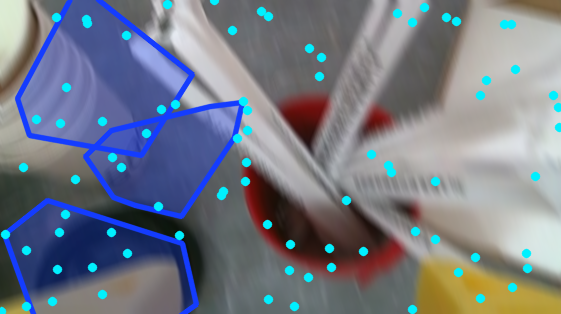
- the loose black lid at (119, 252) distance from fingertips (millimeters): 263
